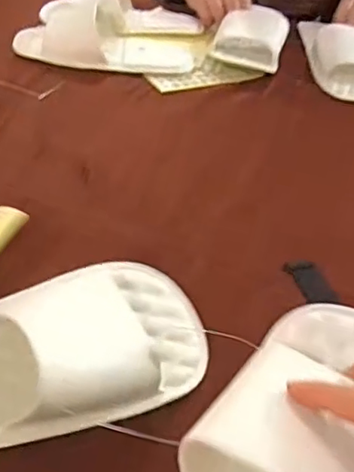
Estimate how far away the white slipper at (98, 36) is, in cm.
74.0
